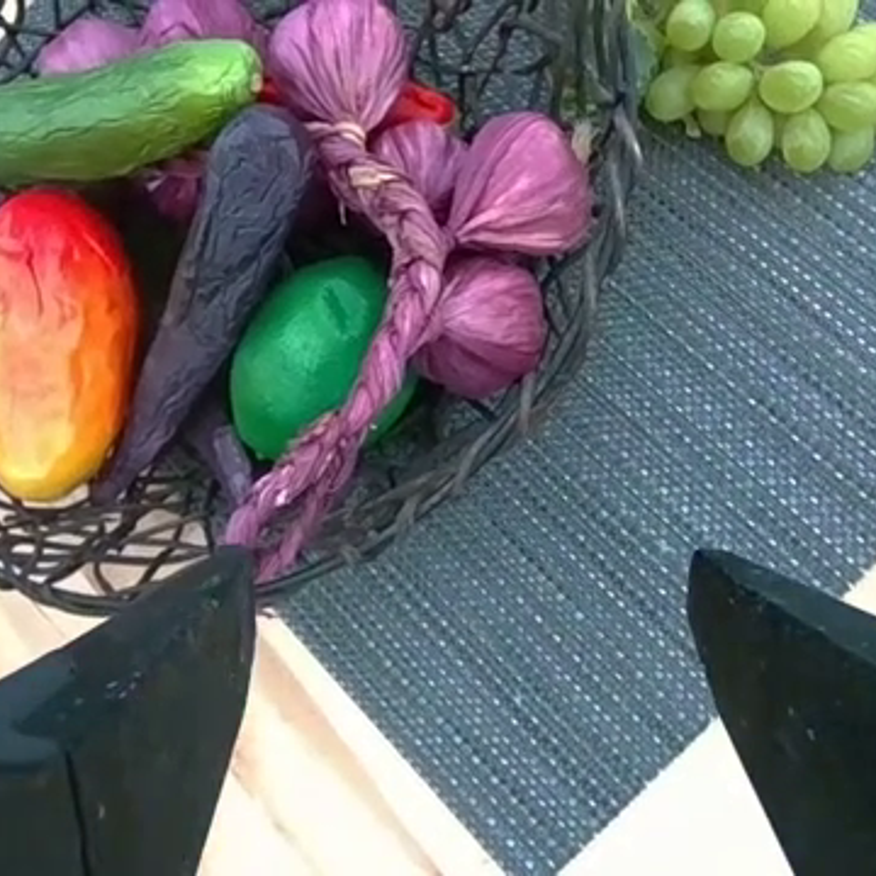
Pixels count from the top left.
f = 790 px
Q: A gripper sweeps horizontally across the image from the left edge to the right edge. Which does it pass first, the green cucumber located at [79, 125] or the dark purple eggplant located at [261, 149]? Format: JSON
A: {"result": "the green cucumber"}
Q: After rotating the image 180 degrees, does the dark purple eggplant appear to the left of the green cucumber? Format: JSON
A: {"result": "yes"}
